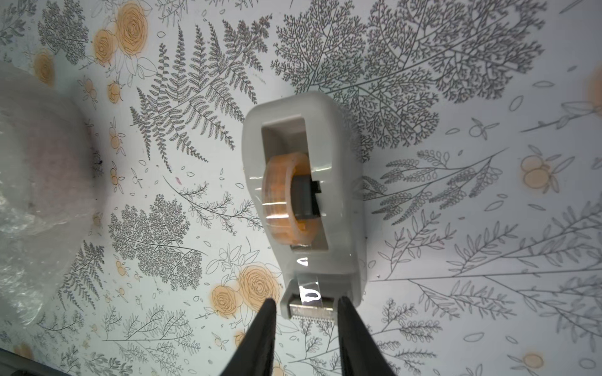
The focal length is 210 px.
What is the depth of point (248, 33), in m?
0.15
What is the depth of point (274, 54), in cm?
14.5
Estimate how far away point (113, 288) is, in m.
0.25
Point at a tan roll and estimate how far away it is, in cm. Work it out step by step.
Pixel: (282, 201)
Endpoints: (281, 155), (296, 244)
Span in the image = √((296 − 281)² + (244 − 155)²) = 90 px
Physical span ≈ 4.0 cm
Depth = focal length × physical span ÷ span in the image = 210 × 4.0 ÷ 90 = 9.3 cm
